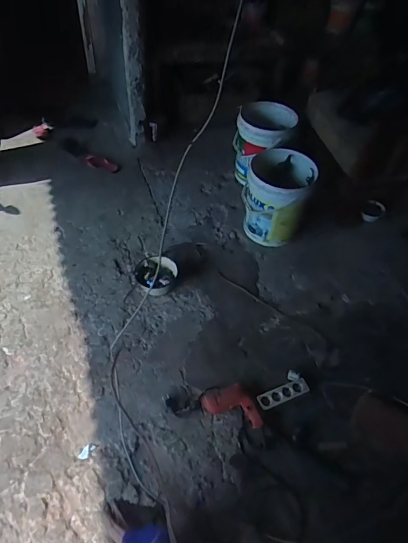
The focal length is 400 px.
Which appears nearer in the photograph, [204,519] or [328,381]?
[204,519]

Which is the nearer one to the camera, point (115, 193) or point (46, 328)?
point (46, 328)

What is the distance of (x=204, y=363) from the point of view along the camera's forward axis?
5.061ft

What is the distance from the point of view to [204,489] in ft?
4.14

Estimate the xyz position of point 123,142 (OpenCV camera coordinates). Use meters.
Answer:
(-0.487, -0.780, 2.402)

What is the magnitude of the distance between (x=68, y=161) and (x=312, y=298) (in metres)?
1.44

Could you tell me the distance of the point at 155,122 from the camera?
94.66 inches

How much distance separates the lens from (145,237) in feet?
6.29

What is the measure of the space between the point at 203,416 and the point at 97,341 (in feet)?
1.69

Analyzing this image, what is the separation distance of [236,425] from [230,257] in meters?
0.77

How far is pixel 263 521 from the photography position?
1.22 meters

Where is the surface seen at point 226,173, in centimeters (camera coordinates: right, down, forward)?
(12.7, -56.0, 226.4)

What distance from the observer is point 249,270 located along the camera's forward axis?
71.89 inches

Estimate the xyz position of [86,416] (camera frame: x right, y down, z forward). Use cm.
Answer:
(-41.3, 51.1, 139.9)

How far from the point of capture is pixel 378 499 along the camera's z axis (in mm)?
1300

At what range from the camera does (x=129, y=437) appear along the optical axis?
1367 mm

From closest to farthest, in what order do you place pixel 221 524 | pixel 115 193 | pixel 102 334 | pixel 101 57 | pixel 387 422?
1. pixel 221 524
2. pixel 387 422
3. pixel 102 334
4. pixel 115 193
5. pixel 101 57

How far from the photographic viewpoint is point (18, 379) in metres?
1.46

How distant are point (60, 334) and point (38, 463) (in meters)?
0.48

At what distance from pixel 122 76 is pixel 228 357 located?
156.2 centimetres

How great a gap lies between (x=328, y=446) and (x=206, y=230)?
1098mm

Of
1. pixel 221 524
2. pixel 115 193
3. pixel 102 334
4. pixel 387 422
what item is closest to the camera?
pixel 221 524

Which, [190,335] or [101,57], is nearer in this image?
[190,335]
